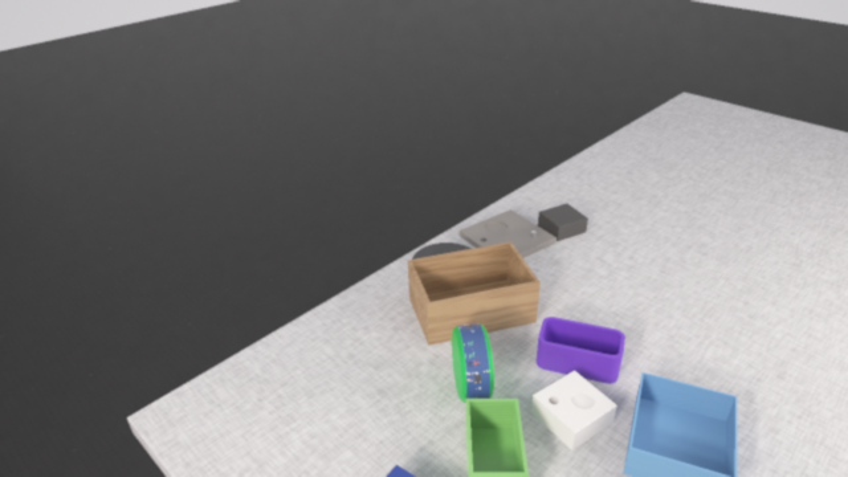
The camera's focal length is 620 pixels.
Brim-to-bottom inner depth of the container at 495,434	43 millimetres
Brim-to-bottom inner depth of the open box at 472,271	61 millimetres
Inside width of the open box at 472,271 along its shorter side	86 millimetres
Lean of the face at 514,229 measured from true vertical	89°
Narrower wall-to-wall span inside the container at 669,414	92 millimetres
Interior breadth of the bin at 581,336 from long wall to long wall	42 millimetres
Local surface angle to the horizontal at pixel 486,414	90°
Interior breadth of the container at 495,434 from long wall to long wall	47 millimetres
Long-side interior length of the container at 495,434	85 millimetres
